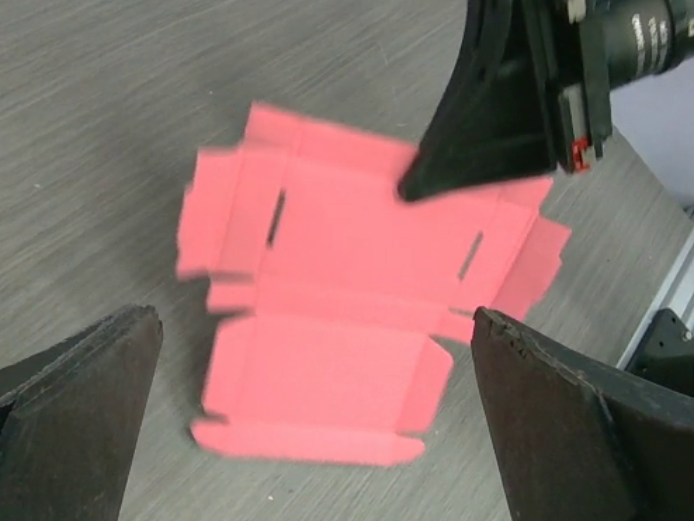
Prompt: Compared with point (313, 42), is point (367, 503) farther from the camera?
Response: No

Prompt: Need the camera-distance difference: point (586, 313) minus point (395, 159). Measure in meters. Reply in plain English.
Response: Close to 0.264 metres.

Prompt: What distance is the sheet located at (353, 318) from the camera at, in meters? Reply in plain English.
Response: Roughly 0.354 metres from the viewpoint.

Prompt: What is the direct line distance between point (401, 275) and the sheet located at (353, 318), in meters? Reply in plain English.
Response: My estimate is 0.043 metres.

